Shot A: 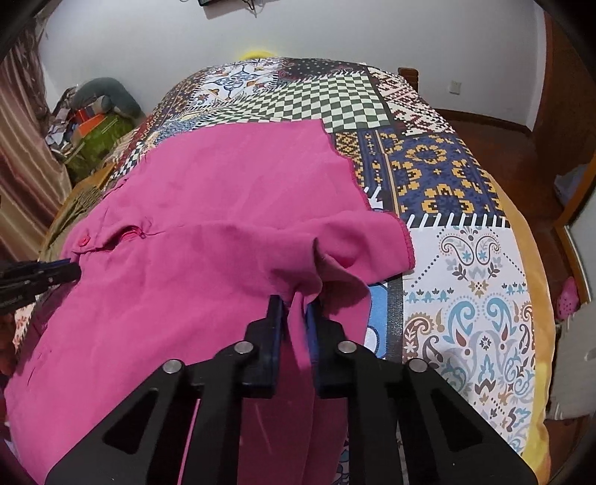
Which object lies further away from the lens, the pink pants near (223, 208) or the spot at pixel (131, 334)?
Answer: The pink pants near (223, 208)
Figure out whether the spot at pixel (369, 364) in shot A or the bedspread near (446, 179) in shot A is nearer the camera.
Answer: The spot at pixel (369, 364) in shot A
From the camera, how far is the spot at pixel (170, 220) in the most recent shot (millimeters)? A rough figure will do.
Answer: Roughly 162 mm
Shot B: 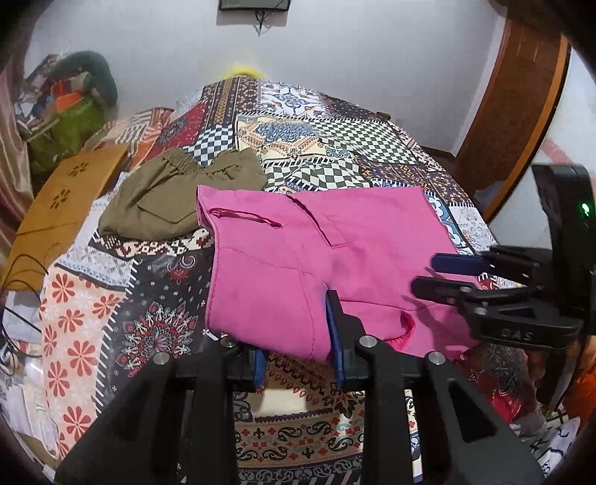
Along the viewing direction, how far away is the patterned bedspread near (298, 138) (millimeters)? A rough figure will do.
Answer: Roughly 419 mm
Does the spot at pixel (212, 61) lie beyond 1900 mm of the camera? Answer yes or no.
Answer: No
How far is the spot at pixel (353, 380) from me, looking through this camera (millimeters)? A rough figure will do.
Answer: Roughly 63 mm
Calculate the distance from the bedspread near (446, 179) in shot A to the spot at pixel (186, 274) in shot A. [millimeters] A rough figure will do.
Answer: Roughly 204 mm
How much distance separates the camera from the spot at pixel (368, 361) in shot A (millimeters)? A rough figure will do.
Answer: Roughly 67 mm
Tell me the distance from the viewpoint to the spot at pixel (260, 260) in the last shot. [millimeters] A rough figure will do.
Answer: Roughly 101 mm
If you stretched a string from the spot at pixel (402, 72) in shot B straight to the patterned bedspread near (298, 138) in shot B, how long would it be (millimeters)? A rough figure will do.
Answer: Roughly 1561 mm
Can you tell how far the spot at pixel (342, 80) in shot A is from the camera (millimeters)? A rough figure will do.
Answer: Roughly 314 mm
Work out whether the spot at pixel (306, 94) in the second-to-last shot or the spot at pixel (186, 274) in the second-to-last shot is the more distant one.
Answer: The spot at pixel (306, 94) in the second-to-last shot
